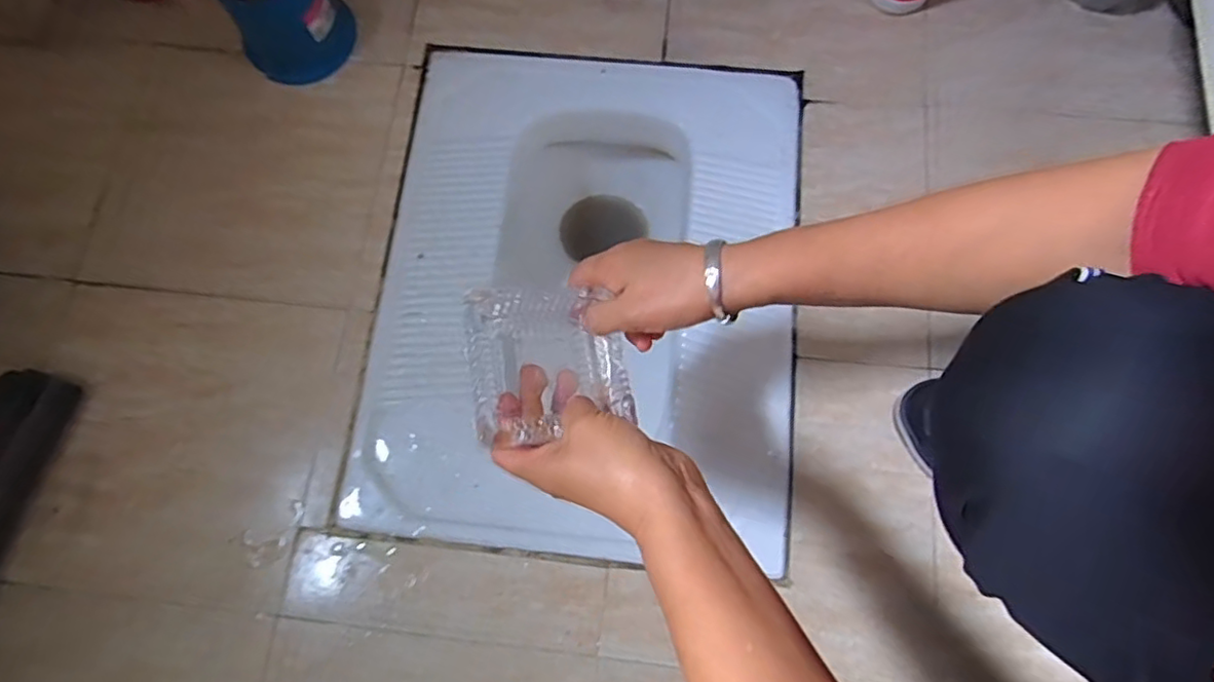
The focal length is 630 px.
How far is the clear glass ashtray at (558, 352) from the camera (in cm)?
42.3
